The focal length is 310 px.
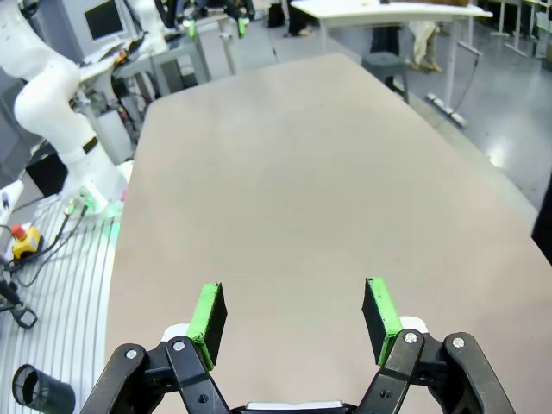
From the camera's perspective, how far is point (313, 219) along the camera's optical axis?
0.437 metres

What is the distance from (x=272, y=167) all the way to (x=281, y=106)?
21.8cm

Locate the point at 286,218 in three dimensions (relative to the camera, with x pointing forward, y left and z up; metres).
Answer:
(0.446, -0.015, -0.006)

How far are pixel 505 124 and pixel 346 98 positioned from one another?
213.5 centimetres

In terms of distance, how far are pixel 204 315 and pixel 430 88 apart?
2.914m

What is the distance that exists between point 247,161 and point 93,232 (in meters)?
0.481

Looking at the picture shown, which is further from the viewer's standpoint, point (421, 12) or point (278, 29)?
point (278, 29)

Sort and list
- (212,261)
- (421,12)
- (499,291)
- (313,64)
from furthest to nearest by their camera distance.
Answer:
1. (421,12)
2. (313,64)
3. (212,261)
4. (499,291)

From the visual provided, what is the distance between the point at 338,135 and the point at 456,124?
1.943 metres

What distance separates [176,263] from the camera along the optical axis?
0.425m

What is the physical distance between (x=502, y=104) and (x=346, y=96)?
2.438m

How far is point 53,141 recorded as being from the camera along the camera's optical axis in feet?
1.994

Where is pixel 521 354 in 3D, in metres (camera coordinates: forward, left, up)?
(0.244, -0.272, -0.156)

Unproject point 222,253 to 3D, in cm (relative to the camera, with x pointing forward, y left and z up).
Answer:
(42.4, 7.4, -5.3)

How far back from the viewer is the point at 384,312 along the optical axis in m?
0.110

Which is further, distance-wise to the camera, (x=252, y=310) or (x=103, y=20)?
(x=103, y=20)

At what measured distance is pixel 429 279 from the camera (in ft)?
1.110

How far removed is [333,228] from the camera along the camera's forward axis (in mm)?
418

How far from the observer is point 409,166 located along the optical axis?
18.73 inches

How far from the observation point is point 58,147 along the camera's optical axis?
627 millimetres

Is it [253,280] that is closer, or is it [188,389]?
[188,389]

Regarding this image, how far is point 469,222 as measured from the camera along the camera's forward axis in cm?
38.0

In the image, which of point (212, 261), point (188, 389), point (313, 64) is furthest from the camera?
point (313, 64)
